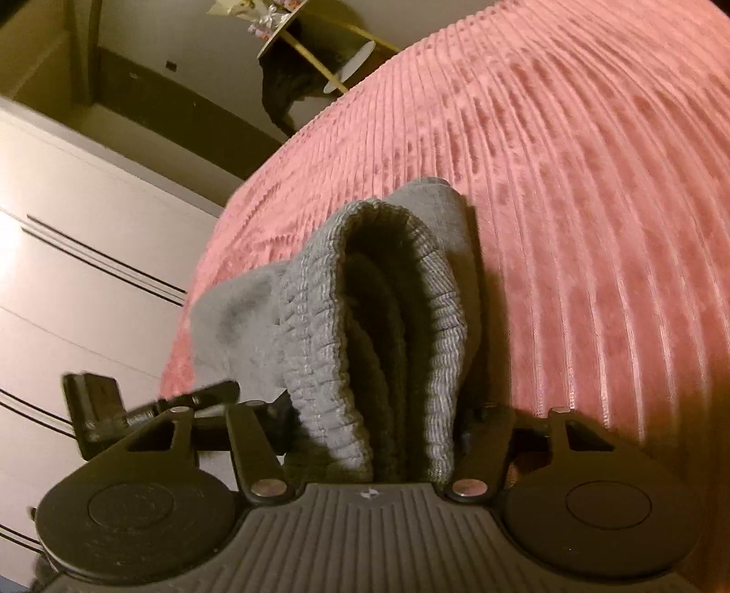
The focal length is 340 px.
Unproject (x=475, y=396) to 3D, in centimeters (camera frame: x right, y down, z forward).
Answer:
(4.3, 3.5, 13.2)

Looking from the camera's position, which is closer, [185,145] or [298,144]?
[298,144]

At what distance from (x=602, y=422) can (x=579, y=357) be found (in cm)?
2.6

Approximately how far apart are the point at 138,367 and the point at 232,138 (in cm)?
211.1

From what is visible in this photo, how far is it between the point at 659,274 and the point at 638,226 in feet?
0.071

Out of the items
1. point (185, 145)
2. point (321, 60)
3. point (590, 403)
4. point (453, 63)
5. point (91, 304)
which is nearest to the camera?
point (590, 403)

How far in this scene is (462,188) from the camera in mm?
177

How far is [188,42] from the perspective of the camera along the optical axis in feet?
4.941

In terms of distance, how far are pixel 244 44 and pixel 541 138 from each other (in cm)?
226.0

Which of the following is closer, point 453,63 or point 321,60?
point 453,63

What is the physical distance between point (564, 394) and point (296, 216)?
32.4 cm

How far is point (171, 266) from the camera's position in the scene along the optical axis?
142.2cm

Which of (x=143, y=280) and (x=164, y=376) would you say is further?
(x=143, y=280)

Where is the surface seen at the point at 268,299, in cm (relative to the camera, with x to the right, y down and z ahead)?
(-6.2, -0.6, 20.7)

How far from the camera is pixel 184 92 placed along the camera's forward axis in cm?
200.5

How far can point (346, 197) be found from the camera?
0.934 feet

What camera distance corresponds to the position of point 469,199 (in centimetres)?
17.2

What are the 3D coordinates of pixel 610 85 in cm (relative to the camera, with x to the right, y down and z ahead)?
(12.2, -11.3, 11.1)

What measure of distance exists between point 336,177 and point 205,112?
2734mm

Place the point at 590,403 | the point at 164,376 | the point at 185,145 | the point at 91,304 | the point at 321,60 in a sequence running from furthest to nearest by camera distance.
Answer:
the point at 185,145 > the point at 321,60 > the point at 91,304 > the point at 164,376 > the point at 590,403

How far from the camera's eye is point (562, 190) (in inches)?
5.03

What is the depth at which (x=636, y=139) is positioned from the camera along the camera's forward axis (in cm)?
9.9

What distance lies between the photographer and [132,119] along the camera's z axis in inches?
91.18
